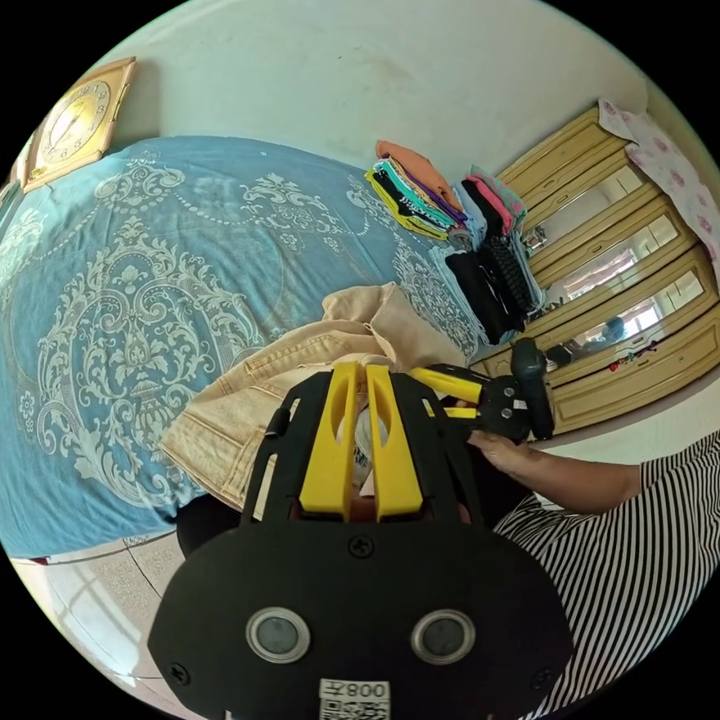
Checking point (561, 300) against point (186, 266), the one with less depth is point (186, 266).
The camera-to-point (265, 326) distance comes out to 42.6 cm.
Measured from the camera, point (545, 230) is 119.4 cm away.
